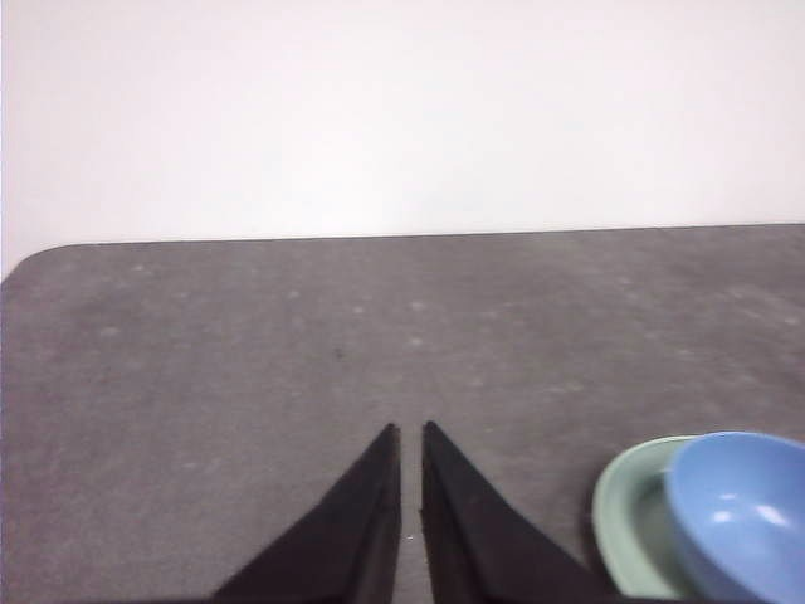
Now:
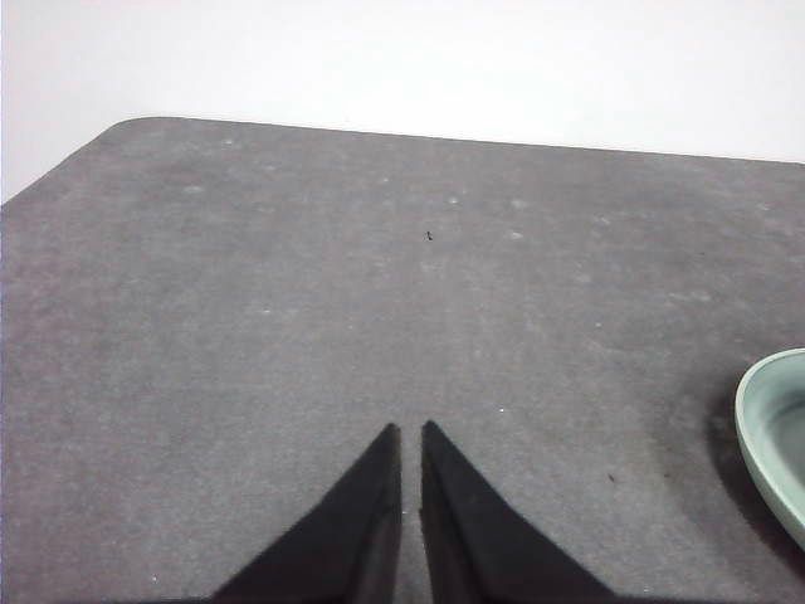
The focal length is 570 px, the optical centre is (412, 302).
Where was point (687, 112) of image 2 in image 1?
[556, 196]
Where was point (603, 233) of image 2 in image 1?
[491, 329]
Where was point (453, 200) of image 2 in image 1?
[358, 309]
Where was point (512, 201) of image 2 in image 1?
[412, 303]
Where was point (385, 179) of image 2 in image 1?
[294, 293]
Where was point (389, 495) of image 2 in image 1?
on the gripper
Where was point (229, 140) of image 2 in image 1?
[139, 265]
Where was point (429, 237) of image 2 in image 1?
[338, 355]
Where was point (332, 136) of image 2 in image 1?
[241, 248]
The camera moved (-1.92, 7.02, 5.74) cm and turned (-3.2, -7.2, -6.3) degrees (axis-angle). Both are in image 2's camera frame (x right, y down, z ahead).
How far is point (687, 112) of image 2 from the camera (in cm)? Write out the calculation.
Match in image 1: (556, 196)
Lens distortion: small
Corrected for the turn = (556, 196) rotated by (3.2, 7.2, 6.3) degrees = (651, 179)
Disparity in y = 179 - 112 = 67 px
Pixels from centre = 179 - 302 = -123 px
Depth = (focal length * move down - pixels from centre * move ahead) / disparity = (570 * 7.02 - (-123) * 5.74) / 67 = (4001.4 - (-706.02)) / 67 = 4707.42 / 67 = 70.3 cm
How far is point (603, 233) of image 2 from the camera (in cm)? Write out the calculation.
Match in image 1: (491, 329)
Lens distortion: small
Corrected for the turn = (491, 329) rotated by (3.2, 7.2, 6.3) degrees = (564, 310)
Disparity in y = 310 - 233 = 77 px
Pixels from centre = 310 - 302 = 8 px
Depth = (focal length * move down - pixels from centre * move ahead) / disparity = (570 * 7.02 - 8 * 5.74) / 77 = (4001.4 - 45.92) / 77 = 3955.48 / 77 = 51.4 cm
